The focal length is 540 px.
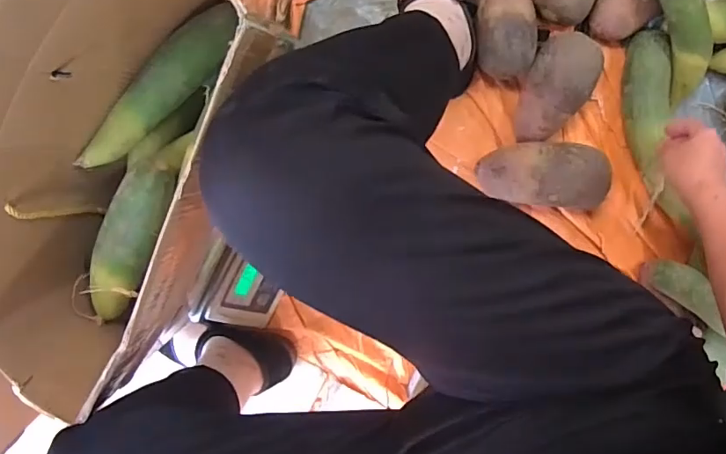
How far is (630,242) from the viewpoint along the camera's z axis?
0.644 m

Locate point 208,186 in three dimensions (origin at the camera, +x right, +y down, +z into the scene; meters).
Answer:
(-0.088, -0.023, 0.297)

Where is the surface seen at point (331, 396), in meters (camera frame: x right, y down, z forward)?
(-0.054, 0.244, 0.764)

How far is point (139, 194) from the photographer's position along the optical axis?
453 mm

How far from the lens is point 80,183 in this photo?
0.484 m

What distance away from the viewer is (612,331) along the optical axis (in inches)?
12.65

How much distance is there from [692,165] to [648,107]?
15.9 centimetres

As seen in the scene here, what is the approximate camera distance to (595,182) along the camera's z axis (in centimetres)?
58.4

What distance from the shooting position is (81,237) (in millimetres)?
537

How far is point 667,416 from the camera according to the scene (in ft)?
1.010

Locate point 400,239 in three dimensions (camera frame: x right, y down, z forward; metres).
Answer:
(0.021, 0.007, 0.303)

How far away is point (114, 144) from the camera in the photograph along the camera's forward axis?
471 millimetres

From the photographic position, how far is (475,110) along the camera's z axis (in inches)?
25.83

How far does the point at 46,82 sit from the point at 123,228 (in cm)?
14.9
